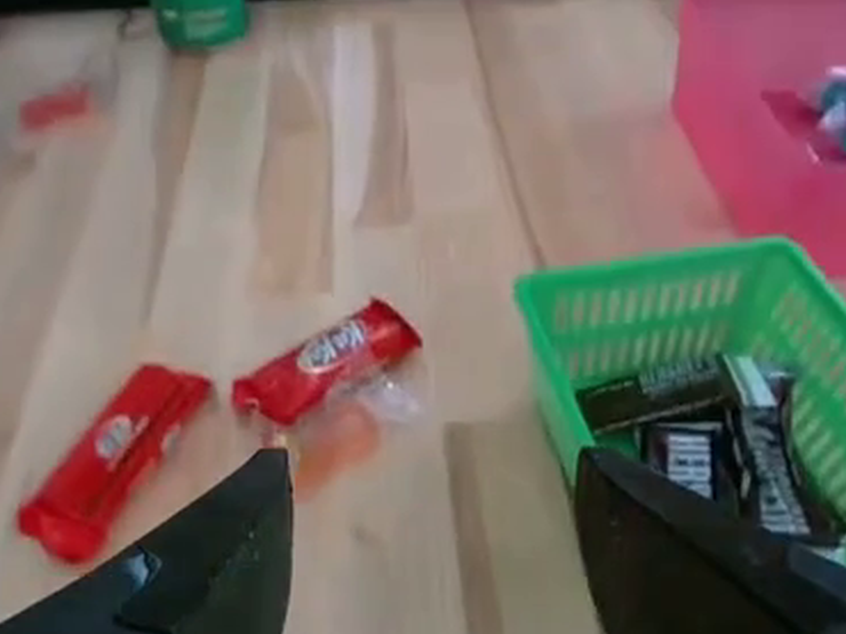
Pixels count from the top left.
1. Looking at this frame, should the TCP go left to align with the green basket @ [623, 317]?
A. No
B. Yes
A
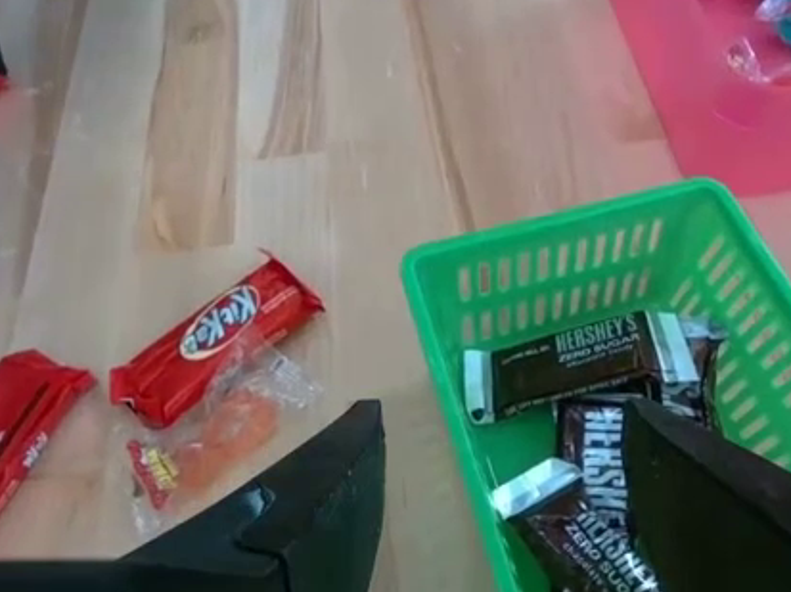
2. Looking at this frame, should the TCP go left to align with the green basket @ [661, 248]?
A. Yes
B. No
B
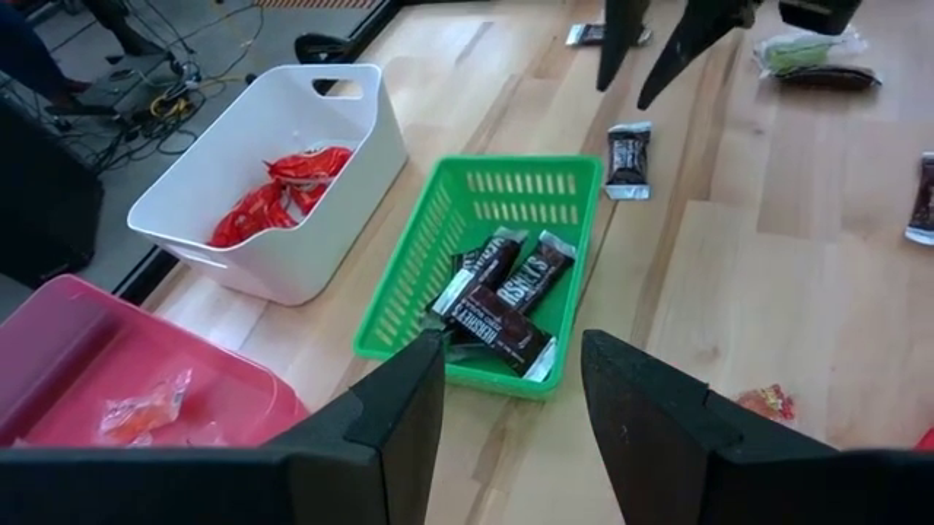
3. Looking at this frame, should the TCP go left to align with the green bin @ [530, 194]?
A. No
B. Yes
A
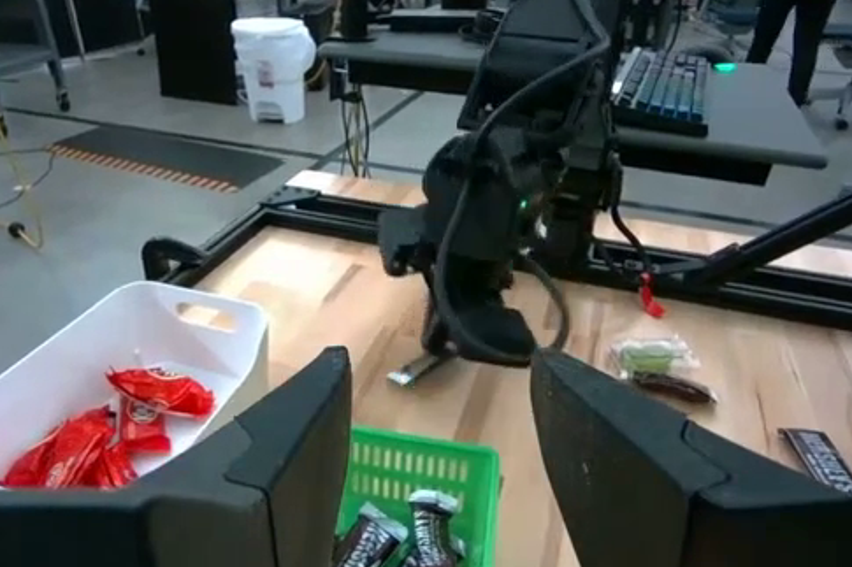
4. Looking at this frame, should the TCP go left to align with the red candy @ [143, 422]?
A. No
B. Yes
B
